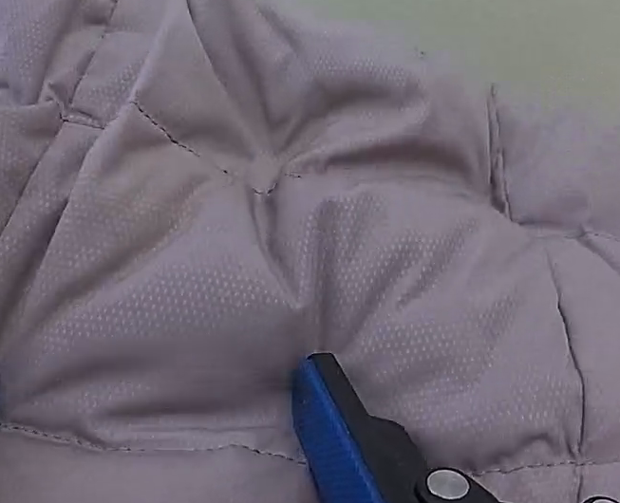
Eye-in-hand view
range to the point at (431, 173): 6.2 inches
shallower of the point at (343, 458) and the point at (535, 345): the point at (343, 458)
nearer item, the point at (376, 464) vs the point at (400, 392): the point at (376, 464)
camera depth of the point at (204, 307): 4.3 inches
